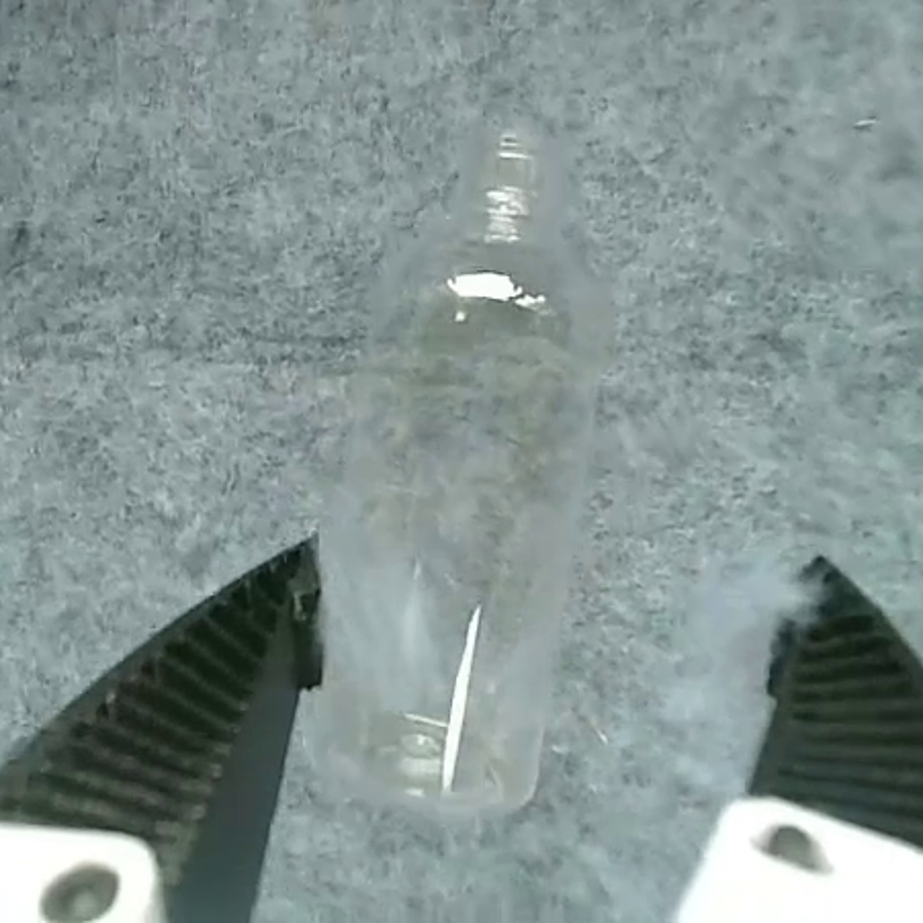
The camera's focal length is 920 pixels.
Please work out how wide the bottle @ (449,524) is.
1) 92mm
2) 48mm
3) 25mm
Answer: 2)
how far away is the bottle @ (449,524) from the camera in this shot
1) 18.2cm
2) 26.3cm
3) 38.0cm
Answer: 1)
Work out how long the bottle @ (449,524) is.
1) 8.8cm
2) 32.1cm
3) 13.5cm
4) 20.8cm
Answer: 3)
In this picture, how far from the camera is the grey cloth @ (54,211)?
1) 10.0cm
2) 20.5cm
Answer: 2)
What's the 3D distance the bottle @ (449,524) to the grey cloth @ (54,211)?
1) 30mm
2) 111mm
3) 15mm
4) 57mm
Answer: 2)
